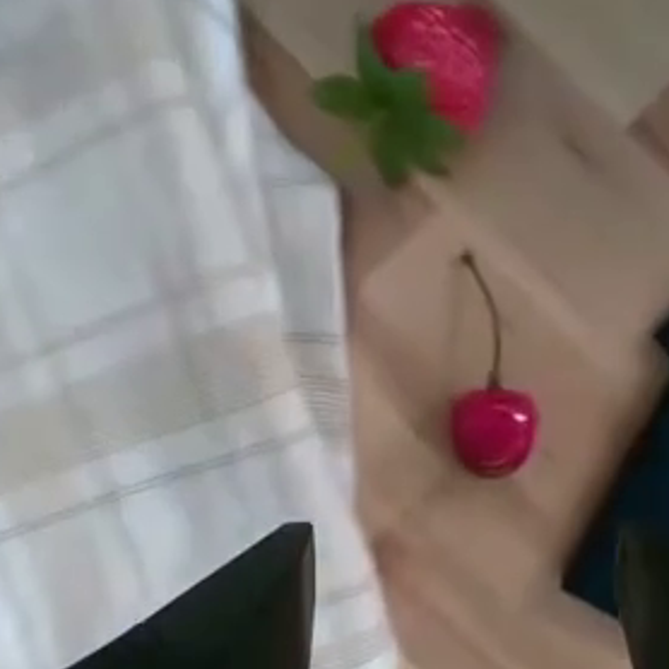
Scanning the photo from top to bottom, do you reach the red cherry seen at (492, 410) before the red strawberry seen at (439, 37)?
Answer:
no
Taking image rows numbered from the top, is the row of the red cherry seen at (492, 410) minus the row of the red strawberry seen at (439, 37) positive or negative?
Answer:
positive
